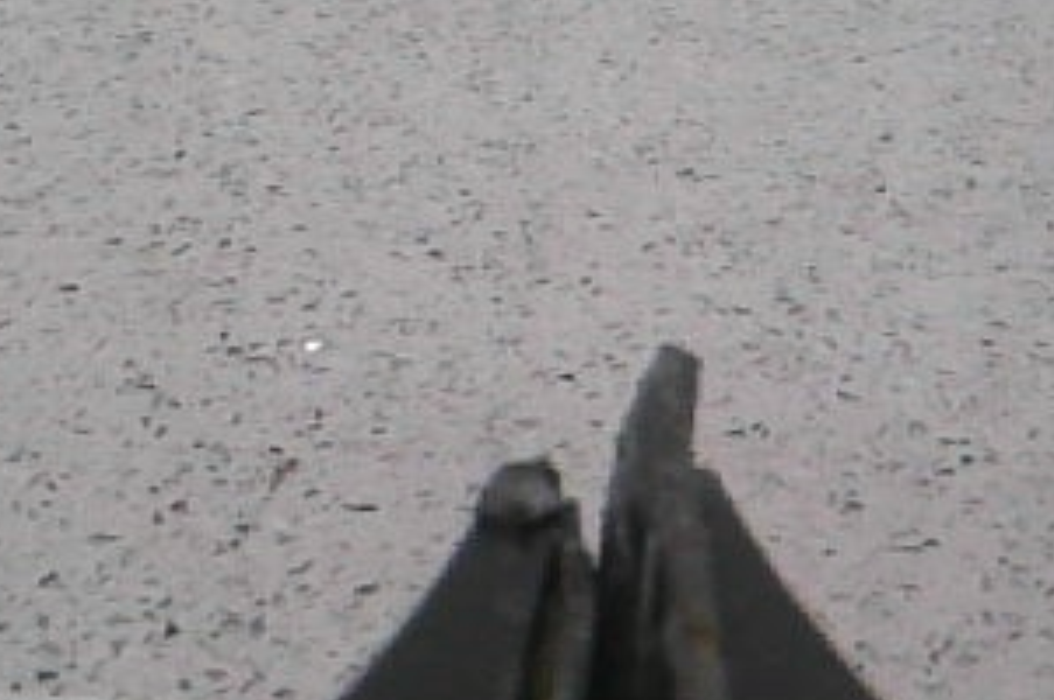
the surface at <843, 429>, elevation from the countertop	0 centimeters
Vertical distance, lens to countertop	14 centimeters
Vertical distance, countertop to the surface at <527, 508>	8 centimeters
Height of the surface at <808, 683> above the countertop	9 centimeters
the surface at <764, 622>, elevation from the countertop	8 centimeters
